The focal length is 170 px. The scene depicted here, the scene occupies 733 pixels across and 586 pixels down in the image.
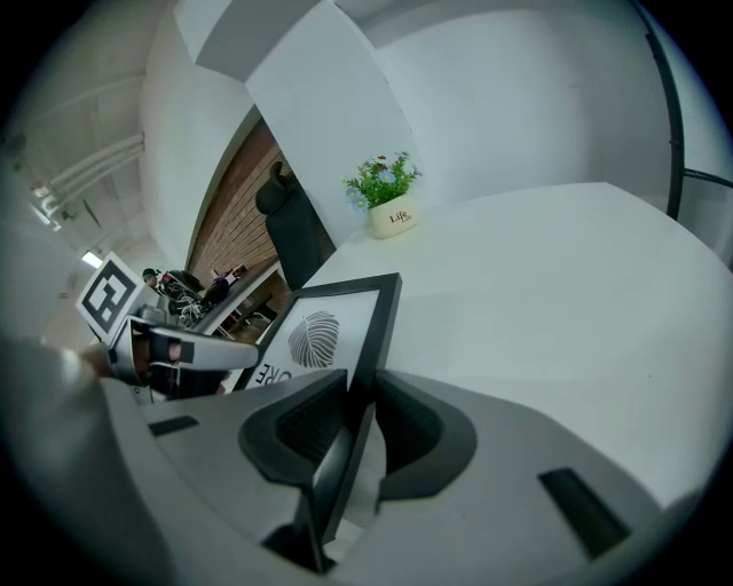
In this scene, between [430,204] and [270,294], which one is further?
[270,294]

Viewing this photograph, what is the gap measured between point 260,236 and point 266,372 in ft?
4.266

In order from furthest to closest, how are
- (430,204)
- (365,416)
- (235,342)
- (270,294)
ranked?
(270,294), (430,204), (235,342), (365,416)

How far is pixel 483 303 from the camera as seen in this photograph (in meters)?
0.154

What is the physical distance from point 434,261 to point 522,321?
0.148 meters

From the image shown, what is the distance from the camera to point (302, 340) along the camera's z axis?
15.5 cm

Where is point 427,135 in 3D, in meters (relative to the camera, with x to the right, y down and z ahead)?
(0.156, -0.387, 0.340)

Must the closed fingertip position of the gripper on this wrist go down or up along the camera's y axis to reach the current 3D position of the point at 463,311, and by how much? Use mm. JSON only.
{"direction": "up", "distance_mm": 29}

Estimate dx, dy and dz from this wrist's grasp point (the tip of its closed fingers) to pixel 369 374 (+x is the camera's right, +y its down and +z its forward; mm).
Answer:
(9, 7, 6)

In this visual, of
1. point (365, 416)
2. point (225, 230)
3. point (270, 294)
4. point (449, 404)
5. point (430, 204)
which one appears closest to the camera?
point (449, 404)

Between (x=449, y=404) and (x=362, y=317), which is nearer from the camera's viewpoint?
(x=449, y=404)

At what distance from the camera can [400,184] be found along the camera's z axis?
1.101ft

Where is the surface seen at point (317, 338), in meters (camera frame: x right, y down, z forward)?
(-0.044, 0.045, 0.150)

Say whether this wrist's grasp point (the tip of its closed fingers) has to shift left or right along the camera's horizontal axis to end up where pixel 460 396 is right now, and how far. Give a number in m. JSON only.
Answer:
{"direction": "right", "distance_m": 0.052}

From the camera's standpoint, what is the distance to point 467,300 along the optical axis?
0.167 meters

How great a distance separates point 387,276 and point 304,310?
99 mm

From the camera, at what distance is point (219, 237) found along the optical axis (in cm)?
138.5

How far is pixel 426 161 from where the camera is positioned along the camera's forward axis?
0.378 m

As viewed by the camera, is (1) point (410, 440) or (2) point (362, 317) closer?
(1) point (410, 440)

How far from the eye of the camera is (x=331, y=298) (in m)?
0.177

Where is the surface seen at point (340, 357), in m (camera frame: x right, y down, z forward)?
(-0.020, 0.055, 0.130)

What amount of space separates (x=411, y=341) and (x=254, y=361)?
162 mm

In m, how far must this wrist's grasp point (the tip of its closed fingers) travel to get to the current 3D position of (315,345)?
0.055

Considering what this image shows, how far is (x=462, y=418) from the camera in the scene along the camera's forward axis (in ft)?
0.176

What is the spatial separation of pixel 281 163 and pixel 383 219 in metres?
0.602

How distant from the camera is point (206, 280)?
7.739ft

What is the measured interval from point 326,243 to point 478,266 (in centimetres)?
60.9
